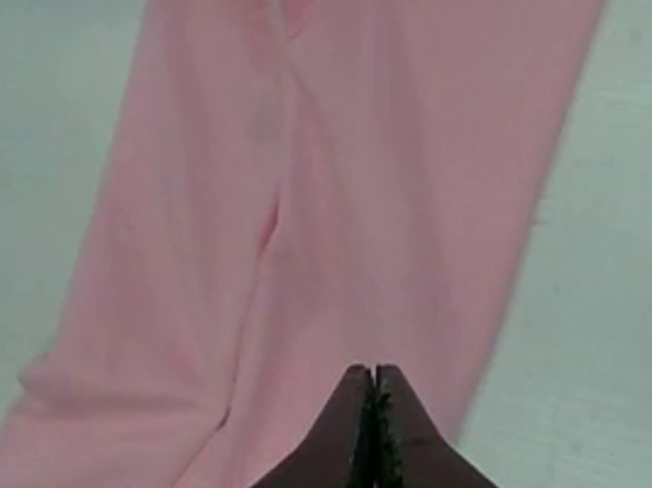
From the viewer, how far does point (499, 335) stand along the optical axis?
1.360 feet

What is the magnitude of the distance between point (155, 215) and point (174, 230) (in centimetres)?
1.3

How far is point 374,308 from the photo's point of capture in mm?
433

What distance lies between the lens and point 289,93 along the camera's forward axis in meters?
0.441

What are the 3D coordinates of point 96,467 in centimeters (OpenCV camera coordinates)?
(-11.5, 11.2, 48.9)

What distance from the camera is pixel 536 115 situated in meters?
0.405

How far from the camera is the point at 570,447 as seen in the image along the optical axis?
15.98 inches

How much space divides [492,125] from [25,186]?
23.9cm

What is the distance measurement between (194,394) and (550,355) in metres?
0.172

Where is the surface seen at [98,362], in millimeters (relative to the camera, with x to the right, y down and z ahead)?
(-112, 59, 485)

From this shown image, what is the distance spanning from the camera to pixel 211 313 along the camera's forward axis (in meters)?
0.459

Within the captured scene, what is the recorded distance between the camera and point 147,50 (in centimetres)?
46.6

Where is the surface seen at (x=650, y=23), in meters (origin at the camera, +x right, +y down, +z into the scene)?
(0.133, -0.091, 0.387)

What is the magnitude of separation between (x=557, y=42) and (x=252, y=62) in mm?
139

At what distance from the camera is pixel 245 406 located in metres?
0.456

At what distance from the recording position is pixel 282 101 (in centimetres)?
44.2

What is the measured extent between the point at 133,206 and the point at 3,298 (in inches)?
3.70

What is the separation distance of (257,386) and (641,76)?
0.221 m
